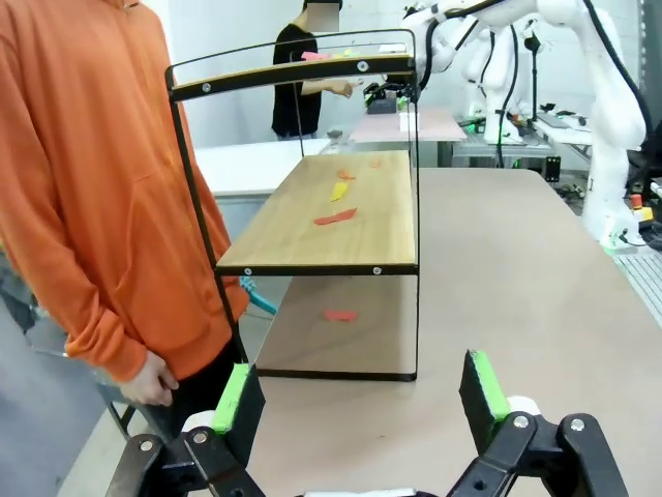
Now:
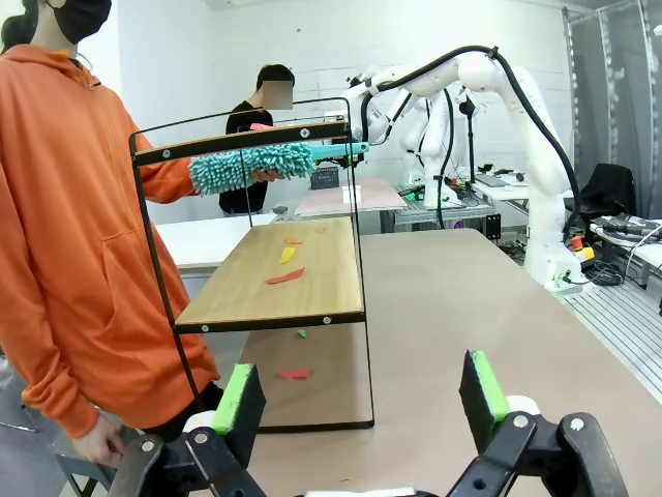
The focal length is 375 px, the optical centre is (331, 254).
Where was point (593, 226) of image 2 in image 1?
[653, 185]
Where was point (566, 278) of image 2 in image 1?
[622, 236]
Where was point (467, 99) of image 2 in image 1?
[532, 35]
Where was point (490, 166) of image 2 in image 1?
[553, 105]
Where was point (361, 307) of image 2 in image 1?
[415, 257]
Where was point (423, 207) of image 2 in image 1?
[483, 141]
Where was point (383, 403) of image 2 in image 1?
[427, 355]
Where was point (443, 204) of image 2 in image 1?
[503, 140]
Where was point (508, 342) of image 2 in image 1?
[560, 302]
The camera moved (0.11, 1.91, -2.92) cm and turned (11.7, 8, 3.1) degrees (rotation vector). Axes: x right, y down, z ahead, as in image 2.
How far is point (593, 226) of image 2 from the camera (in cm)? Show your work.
Same point in image 1: (653, 185)
Lens distortion: too large to triangulate
Depth ≈ 112.3 cm
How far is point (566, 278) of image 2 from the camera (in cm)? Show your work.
Same point in image 1: (622, 236)
Lens distortion: too large to triangulate
Depth ≈ 91.1 cm
